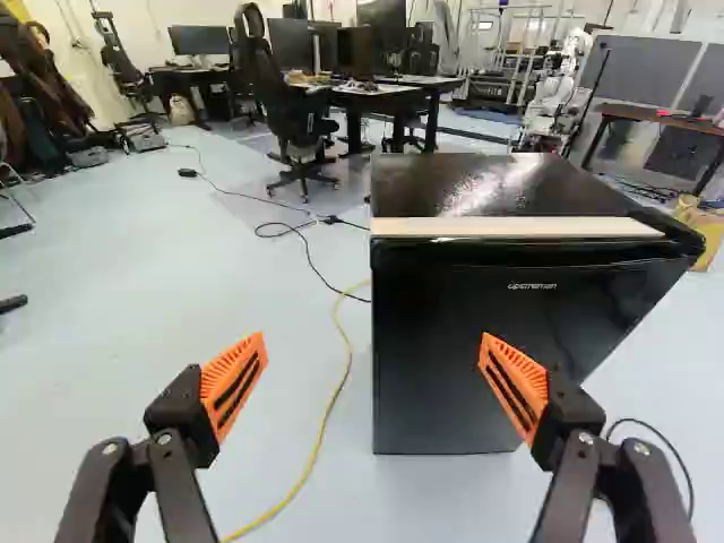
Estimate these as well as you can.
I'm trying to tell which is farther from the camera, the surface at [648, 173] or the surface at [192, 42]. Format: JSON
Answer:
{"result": "surface at [192, 42]"}
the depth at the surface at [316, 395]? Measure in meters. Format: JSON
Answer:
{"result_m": 1.00}
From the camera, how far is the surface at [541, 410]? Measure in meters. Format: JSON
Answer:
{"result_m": 0.11}
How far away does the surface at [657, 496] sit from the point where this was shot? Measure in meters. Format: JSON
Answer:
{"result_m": 0.08}
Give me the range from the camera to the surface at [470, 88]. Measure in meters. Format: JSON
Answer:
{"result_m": 4.82}
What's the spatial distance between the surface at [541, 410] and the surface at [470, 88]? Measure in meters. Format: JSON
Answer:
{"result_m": 6.14}
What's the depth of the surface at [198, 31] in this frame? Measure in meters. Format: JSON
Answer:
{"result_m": 3.17}
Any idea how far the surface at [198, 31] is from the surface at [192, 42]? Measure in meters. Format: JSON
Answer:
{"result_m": 0.15}
